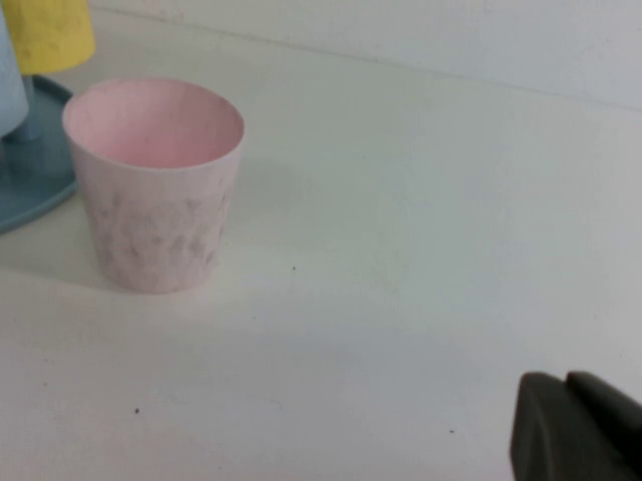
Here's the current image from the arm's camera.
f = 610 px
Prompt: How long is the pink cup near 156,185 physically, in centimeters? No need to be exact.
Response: 11

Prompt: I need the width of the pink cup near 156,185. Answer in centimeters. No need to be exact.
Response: 7

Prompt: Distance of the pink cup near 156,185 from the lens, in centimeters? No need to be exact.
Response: 25

